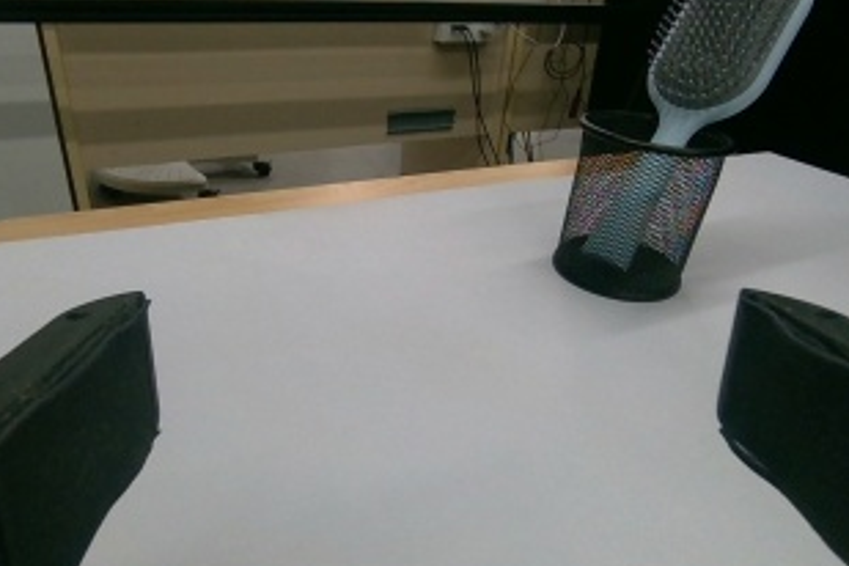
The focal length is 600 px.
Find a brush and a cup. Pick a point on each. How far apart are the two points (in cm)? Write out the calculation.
Brush: pixel (740, 6), depth ≈ 35.7 cm
Cup: pixel (630, 273), depth ≈ 36.5 cm
Gap in the image plane ≈ 17.3 cm
Depth gap = 36.5 − 35.7 = 0.8 cm
Distance = √(gap in the image plane² + depth gap²) = √(17.3² + 0.8²) = 17.3 cm
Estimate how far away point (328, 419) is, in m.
0.264
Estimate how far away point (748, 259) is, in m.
0.431
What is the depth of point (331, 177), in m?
2.247
